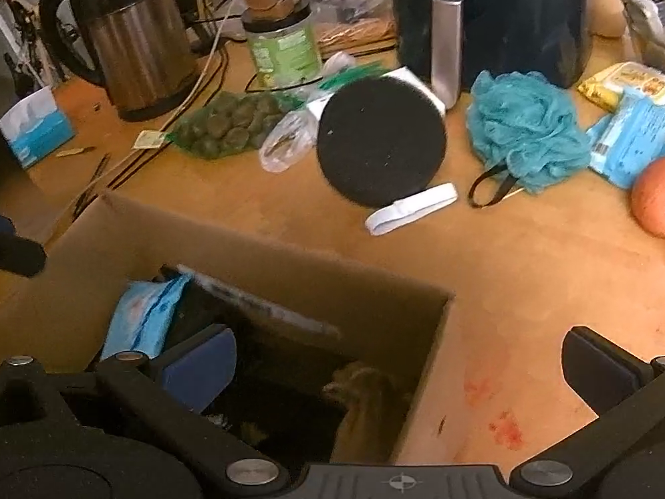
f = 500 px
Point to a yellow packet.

(635, 85)

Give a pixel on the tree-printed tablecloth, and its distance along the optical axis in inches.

tree-printed tablecloth not visible

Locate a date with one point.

not in frame

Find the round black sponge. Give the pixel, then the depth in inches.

(381, 142), 18.9 inches

